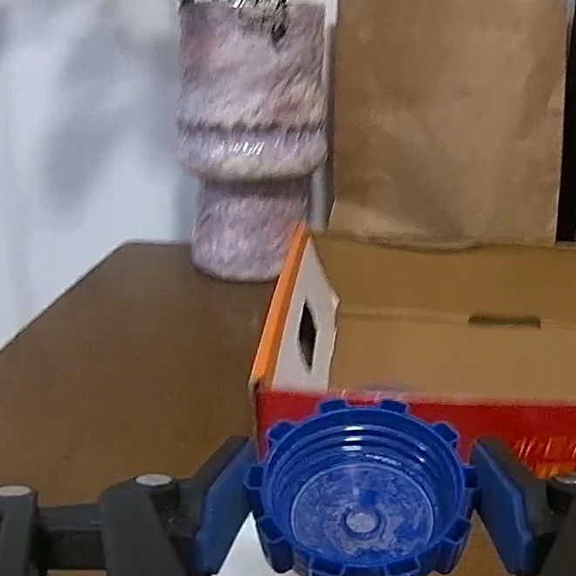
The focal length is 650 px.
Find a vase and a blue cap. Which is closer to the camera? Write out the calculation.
Vase: pixel (250, 119), depth: about 50.2 cm
Blue cap: pixel (362, 498), depth: about 14.5 cm
Comparison: 14.5 < 50.2
Closer to the camera: blue cap
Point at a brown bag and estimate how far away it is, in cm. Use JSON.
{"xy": [449, 79], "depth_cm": 54.2}
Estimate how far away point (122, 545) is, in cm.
8.0
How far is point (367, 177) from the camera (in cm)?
58.8
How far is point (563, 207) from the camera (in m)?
0.563
